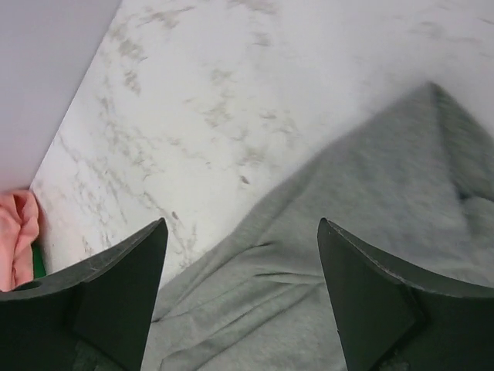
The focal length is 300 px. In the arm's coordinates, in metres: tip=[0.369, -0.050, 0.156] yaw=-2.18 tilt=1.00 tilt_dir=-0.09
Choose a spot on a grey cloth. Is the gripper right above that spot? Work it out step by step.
Grey cloth: at (405, 182)
Where the gripper would land: (344, 202)
Gap right in the image ≈ 0.049 m
Gap up in the image ≈ 0.019 m
Image right, in the arm's axes = (cos(yaw), sin(yaw)) = (cos(-2.18), sin(-2.18)) = (-0.572, -0.820)
Image up, in the arm's axes = (-sin(yaw), cos(yaw)) = (0.820, -0.572)
Move = gap right × image right + gap up × image up = 0.049 × (-0.572, -0.820) + 0.019 × (0.820, -0.572) = (-0.012, -0.051) m
Goal = tip + move = (0.369, -0.050) + (-0.012, -0.051) = (0.357, -0.101) m
Distance to move = √((-0.012)² + (-0.051)²) = 0.052 m
Lined up (within 0.02 m)? 0.052 ≥ 0.02, so no
